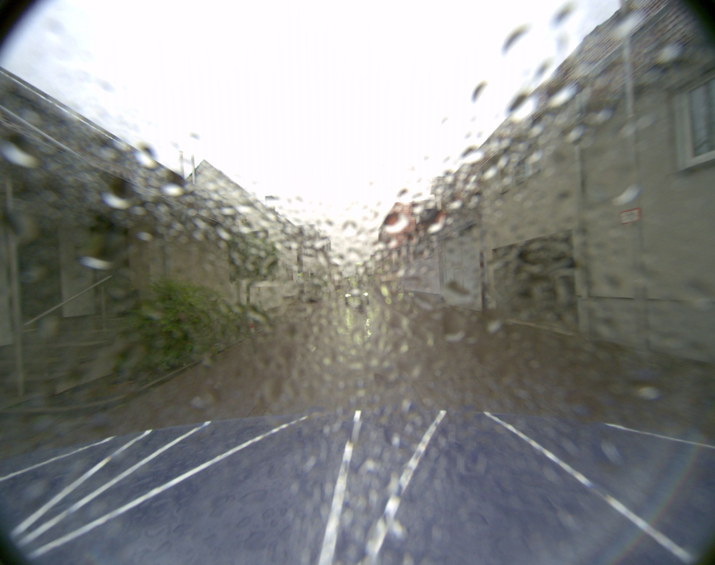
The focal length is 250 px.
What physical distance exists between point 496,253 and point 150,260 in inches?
382

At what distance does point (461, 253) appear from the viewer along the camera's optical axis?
37.6 ft

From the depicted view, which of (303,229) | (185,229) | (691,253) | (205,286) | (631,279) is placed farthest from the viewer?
(303,229)

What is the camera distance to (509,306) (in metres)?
8.43

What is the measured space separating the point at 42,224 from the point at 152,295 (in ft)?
8.62

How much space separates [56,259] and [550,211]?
35.5 ft

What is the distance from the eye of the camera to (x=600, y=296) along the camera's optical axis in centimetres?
482

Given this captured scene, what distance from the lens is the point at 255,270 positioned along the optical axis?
389 inches

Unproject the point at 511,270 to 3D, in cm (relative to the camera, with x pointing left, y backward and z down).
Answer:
(-511, -842, -49)

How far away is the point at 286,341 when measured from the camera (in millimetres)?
7461

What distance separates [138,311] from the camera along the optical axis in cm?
519

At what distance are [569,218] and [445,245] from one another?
8.03 m

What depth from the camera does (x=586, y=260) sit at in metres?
4.97

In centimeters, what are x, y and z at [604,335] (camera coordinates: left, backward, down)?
(-469, -480, 97)

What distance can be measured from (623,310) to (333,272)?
148 feet

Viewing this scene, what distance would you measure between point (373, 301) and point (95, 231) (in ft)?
51.8

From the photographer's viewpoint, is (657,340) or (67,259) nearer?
(657,340)

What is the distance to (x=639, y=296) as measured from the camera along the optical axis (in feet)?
12.3

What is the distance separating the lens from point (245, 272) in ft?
32.2

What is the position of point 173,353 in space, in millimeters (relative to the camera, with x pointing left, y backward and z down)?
(3546, -4790, 1304)

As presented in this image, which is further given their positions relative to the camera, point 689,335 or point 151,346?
point 151,346

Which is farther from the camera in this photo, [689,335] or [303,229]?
[303,229]

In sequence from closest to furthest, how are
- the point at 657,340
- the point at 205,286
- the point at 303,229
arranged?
the point at 657,340 < the point at 205,286 < the point at 303,229
